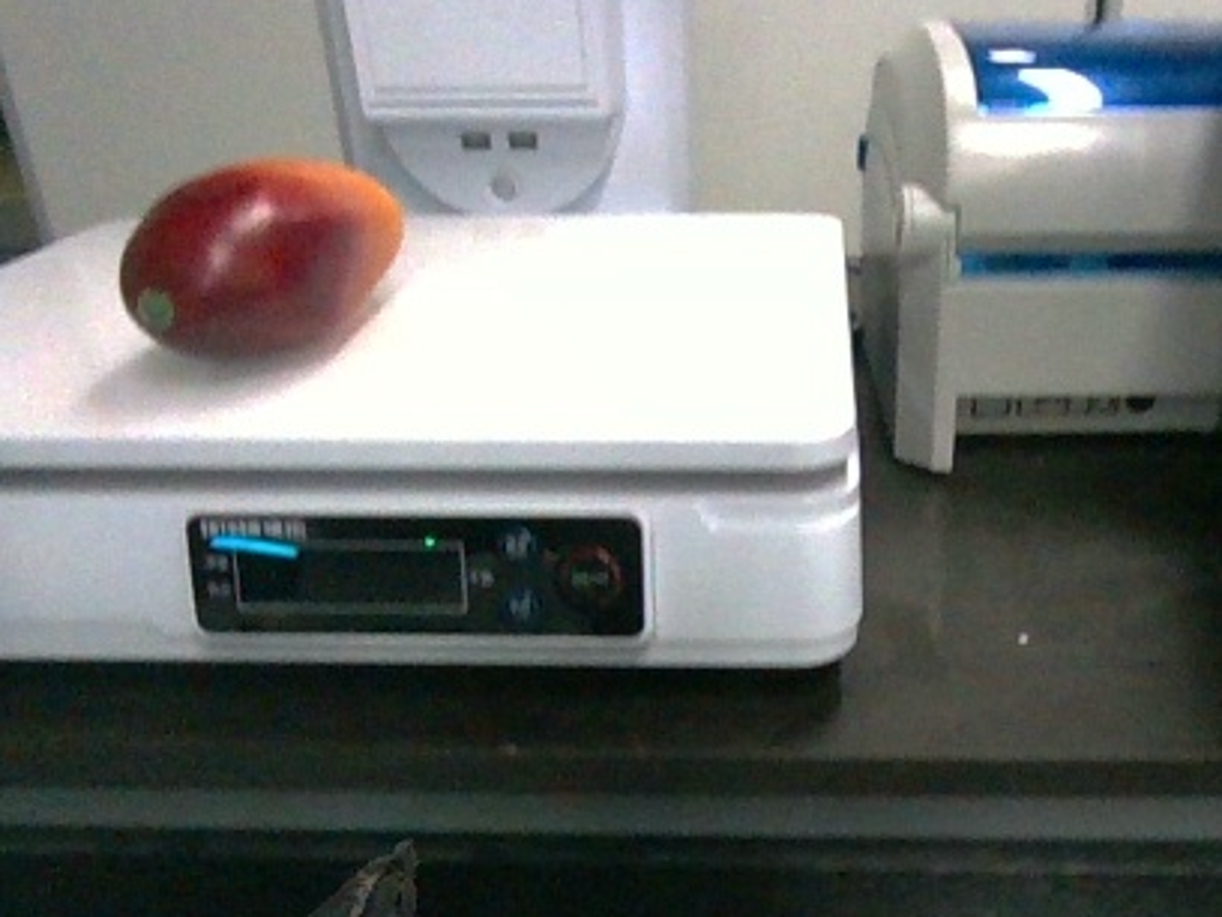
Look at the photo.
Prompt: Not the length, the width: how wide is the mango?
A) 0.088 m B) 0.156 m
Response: A) 0.088 m

